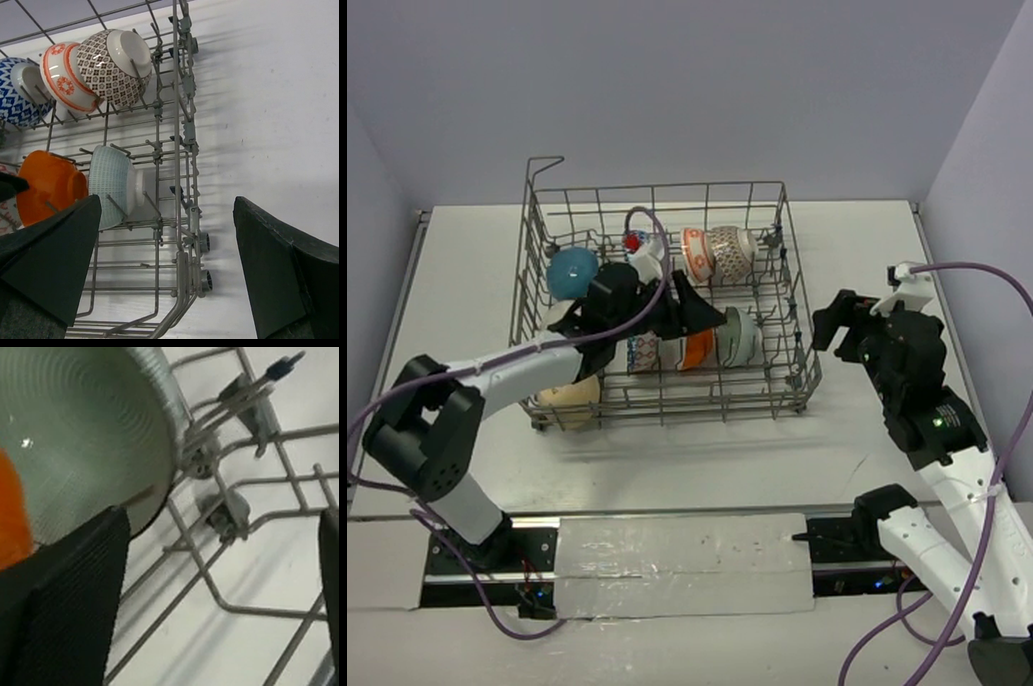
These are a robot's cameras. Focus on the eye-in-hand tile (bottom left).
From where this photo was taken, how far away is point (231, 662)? ~40.7 cm.
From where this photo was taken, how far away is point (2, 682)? ~8.3 cm.
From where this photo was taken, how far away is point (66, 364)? ~21.7 cm.
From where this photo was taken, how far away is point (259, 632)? ~42.9 cm.
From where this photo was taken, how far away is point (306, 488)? ~47.9 cm.
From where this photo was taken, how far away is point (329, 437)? ~51.1 cm.
